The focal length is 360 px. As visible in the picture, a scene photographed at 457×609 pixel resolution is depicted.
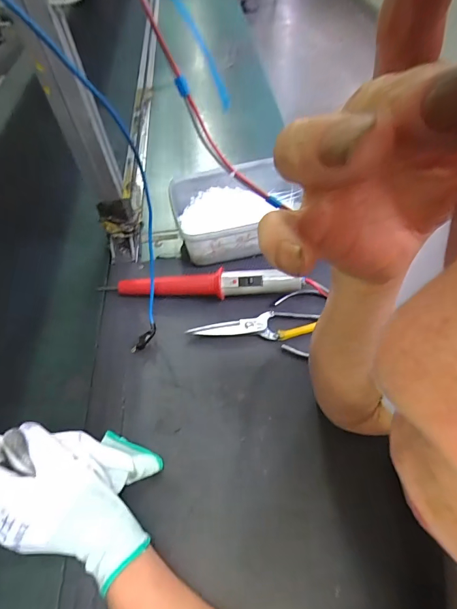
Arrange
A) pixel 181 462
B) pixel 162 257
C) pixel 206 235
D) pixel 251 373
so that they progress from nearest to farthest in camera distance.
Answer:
pixel 181 462 < pixel 251 373 < pixel 206 235 < pixel 162 257

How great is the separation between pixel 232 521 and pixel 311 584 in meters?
0.083

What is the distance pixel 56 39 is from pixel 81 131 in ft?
0.300

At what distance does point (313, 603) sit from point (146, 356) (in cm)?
29.9

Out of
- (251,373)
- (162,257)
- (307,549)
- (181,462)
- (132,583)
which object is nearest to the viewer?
(132,583)

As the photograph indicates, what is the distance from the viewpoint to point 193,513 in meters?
0.349

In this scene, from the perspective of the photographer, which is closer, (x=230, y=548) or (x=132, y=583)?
(x=132, y=583)

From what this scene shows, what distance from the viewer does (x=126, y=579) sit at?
0.922 ft

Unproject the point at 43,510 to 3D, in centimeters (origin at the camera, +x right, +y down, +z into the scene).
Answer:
(-14.6, 16.3, 28.7)

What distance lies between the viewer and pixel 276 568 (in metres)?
0.325

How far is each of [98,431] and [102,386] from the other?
55mm

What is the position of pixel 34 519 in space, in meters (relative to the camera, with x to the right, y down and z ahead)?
(-0.151, 0.168, 0.283)

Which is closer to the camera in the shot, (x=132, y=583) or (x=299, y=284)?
(x=132, y=583)

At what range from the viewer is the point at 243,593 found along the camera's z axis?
316 mm

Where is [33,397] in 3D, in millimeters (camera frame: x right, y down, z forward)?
(-232, 111, 432)

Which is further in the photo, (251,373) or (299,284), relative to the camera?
(299,284)

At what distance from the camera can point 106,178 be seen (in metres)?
0.513

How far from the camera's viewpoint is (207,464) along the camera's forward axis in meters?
0.374

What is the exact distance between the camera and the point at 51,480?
30.4cm

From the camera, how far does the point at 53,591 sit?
1.058ft

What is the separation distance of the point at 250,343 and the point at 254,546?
0.212 metres

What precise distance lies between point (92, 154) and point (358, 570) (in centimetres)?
54.2

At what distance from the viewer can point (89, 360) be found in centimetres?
45.8
